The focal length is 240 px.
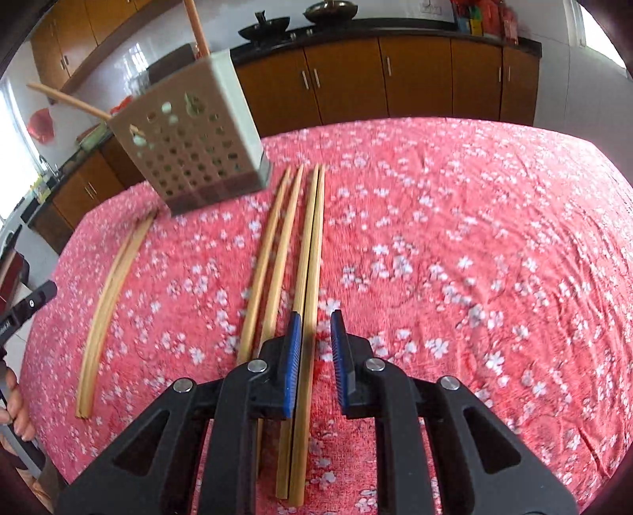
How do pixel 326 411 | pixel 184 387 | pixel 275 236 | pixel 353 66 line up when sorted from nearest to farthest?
pixel 184 387, pixel 326 411, pixel 275 236, pixel 353 66

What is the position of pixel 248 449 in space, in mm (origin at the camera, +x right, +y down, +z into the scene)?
(-16, 46, 44)

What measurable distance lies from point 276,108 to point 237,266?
1.244 meters

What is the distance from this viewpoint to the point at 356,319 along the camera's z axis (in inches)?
5.27

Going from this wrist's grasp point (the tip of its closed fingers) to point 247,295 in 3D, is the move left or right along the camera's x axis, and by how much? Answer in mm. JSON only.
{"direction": "left", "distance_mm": 47}

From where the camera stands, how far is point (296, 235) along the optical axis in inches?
7.27

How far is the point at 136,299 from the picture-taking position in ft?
0.598

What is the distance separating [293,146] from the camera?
0.281 meters

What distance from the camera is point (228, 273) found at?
176 millimetres

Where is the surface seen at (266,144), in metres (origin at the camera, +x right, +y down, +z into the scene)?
(-0.068, -0.154, 0.305)

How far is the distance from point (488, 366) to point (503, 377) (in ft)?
0.040

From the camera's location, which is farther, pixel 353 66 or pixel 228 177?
pixel 353 66

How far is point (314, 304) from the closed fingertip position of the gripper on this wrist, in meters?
0.015

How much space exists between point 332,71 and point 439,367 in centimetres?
130.8

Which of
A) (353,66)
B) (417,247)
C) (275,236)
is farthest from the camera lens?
(353,66)

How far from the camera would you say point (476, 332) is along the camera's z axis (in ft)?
0.361

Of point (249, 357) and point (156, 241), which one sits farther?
point (156, 241)

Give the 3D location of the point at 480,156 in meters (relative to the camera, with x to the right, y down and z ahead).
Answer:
(0.181, -0.111, 0.207)

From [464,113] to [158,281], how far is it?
163.4cm

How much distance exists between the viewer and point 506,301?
0.114 m

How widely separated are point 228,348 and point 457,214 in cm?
18.9

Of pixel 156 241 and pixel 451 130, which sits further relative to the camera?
pixel 451 130

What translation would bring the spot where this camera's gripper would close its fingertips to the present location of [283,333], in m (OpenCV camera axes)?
(-0.020, 0.008, 0.008)

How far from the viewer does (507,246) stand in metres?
0.136

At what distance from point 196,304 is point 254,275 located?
0.170ft

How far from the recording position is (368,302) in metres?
0.138

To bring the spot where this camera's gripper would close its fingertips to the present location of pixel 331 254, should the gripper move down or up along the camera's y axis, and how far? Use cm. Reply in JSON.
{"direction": "up", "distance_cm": 3.8}
